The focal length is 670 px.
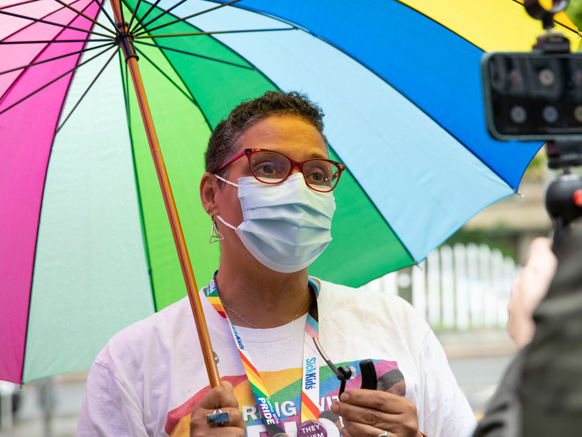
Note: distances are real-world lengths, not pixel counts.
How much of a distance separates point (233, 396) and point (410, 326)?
816 mm

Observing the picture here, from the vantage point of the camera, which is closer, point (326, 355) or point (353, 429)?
point (353, 429)

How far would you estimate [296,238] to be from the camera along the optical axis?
2.44m

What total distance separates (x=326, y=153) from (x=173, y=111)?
767 mm

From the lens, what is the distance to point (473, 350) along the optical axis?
1586 cm

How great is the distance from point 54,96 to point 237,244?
1.05 meters

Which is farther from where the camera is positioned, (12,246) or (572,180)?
(12,246)

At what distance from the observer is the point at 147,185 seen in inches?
118

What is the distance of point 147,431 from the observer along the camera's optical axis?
7.41 feet

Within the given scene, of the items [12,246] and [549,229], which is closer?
[12,246]

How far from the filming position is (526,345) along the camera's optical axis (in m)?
1.11

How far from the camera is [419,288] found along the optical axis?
1624cm

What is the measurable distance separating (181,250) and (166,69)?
38.8 inches

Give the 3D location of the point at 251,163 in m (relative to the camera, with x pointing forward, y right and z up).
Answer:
(2.49, -0.15, 0.20)

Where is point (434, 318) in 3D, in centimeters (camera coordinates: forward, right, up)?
(1640, 352, -245)

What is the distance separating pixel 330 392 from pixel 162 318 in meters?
0.68

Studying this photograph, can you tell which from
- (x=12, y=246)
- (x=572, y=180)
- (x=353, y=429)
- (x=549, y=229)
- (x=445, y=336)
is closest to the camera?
(x=572, y=180)

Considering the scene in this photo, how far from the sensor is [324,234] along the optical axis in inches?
100

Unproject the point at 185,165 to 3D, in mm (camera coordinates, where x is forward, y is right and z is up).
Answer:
(3002, -477, 240)

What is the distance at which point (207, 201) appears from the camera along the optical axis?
270 centimetres

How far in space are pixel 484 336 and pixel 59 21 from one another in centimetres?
1548

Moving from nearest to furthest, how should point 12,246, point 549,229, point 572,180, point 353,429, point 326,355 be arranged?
point 572,180
point 353,429
point 326,355
point 12,246
point 549,229

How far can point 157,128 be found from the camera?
9.66ft
